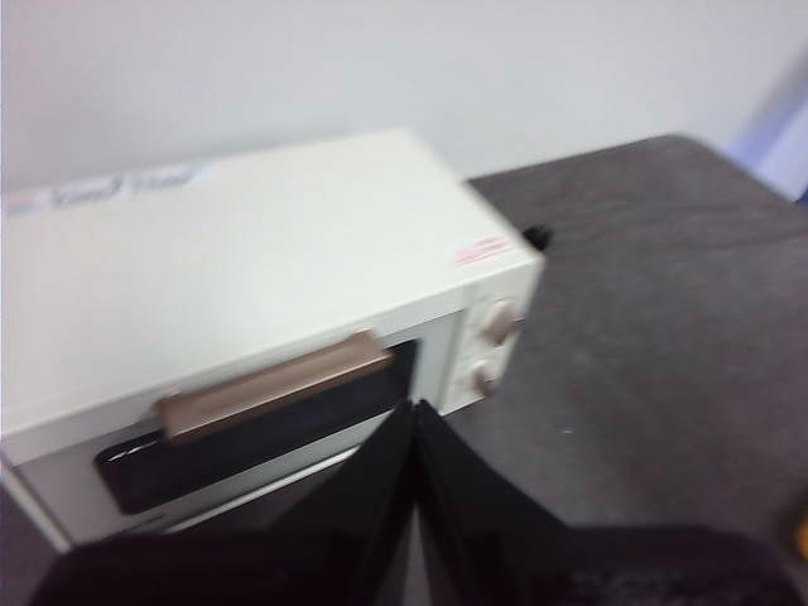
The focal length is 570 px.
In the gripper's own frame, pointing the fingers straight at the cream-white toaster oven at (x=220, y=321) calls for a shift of 12 centimetres left and 6 centimetres down.
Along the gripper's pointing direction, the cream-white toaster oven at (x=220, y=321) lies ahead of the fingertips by 21 centimetres.
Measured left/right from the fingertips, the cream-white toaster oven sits 12 centimetres left.
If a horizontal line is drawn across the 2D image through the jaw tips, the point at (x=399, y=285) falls above it.
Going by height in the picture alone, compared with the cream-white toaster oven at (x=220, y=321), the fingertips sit lower.
